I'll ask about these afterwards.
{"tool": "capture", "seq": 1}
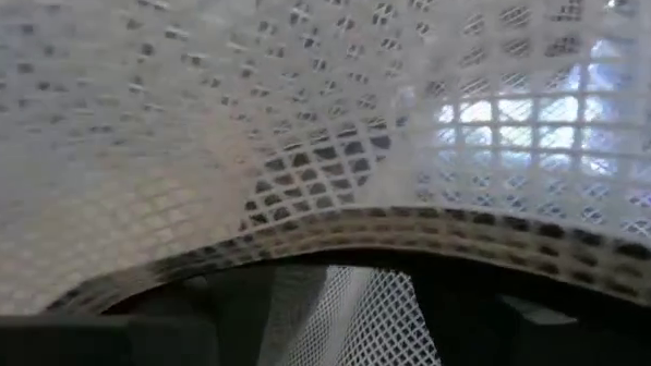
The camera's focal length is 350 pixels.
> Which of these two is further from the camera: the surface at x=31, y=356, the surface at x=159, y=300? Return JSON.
{"value": "surface at x=159, y=300"}
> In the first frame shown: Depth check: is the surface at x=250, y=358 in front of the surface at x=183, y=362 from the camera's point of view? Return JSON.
{"value": false}
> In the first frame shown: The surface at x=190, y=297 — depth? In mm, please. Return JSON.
{"value_mm": 63}
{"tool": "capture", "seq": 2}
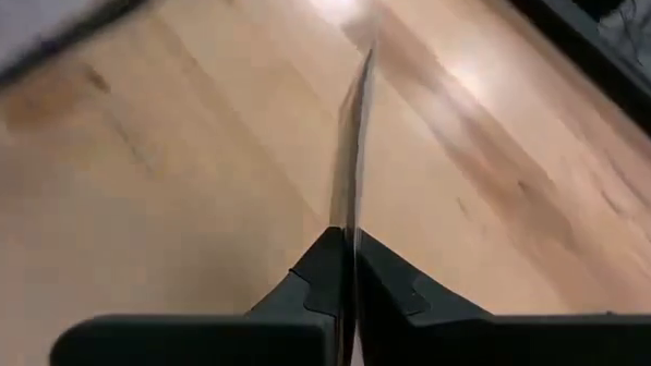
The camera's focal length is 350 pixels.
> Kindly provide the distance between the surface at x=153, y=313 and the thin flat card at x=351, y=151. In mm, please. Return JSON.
{"value_mm": 123}
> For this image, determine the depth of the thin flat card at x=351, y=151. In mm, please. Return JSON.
{"value_mm": 196}
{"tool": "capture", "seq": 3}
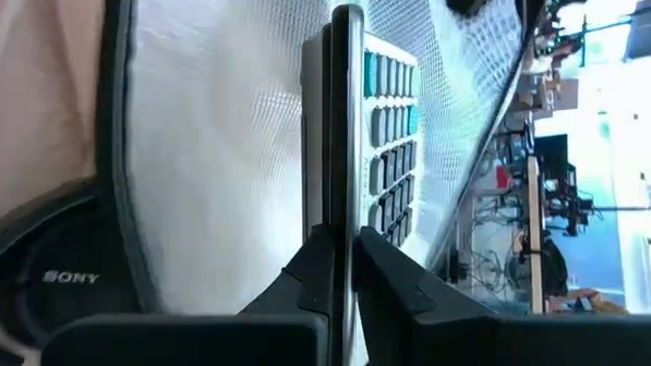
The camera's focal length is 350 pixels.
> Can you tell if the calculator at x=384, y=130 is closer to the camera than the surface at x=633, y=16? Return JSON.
{"value": true}
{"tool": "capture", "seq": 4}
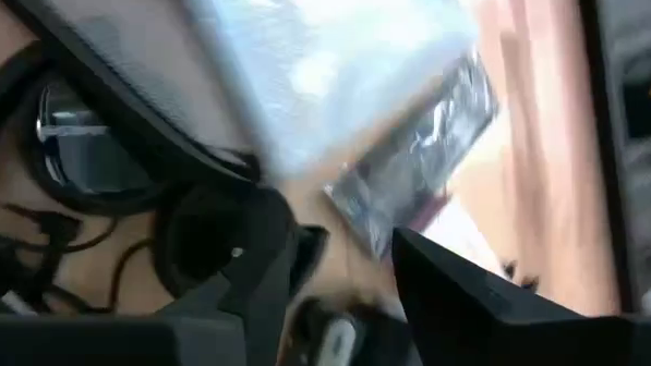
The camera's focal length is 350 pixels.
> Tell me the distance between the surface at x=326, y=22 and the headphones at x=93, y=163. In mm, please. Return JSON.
{"value_mm": 164}
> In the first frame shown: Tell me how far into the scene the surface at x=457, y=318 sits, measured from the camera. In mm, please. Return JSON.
{"value_mm": 77}
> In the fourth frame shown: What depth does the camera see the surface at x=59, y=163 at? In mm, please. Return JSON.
{"value_mm": 157}
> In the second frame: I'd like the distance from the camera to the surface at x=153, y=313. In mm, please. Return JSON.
{"value_mm": 144}
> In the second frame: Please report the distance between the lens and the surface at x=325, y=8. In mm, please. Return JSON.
{"value_mm": 238}
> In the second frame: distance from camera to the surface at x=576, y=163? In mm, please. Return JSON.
{"value_mm": 234}
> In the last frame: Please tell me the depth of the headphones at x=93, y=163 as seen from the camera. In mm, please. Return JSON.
{"value_mm": 162}
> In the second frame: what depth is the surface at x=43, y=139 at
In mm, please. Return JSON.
{"value_mm": 162}
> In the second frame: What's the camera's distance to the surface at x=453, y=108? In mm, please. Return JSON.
{"value_mm": 229}
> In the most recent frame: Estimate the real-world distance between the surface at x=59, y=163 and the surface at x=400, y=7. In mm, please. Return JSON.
{"value_mm": 244}
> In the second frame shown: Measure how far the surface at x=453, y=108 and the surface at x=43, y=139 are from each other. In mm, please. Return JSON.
{"value_mm": 226}
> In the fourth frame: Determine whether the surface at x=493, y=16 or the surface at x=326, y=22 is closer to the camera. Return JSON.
{"value": "surface at x=326, y=22"}
